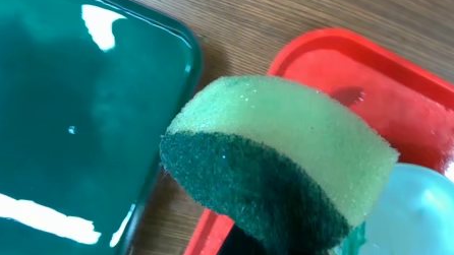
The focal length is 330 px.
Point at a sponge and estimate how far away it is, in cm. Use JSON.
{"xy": [273, 155], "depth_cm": 6.3}
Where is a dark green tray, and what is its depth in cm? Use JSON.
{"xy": [74, 65], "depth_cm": 22.2}
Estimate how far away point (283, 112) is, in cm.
6.9
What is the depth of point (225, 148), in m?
0.067
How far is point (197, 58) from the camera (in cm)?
23.6
